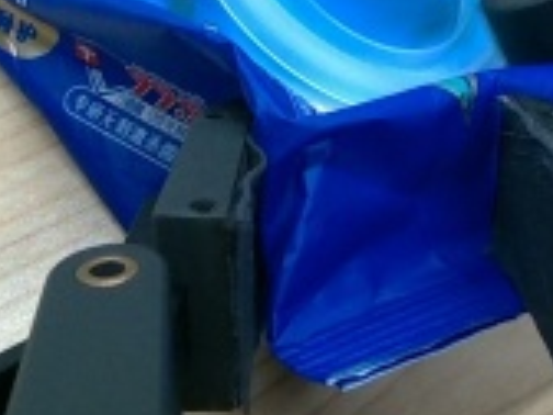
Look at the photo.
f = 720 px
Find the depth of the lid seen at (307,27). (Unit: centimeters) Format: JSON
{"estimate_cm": 11.0}

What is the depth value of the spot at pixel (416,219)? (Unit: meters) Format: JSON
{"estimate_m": 0.093}

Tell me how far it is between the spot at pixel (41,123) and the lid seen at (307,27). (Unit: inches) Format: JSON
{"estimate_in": 2.2}

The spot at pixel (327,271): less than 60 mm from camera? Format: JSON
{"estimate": false}

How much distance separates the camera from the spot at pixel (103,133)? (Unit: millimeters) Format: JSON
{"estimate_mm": 113}

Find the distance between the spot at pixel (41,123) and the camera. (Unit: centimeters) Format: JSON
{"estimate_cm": 13.6}

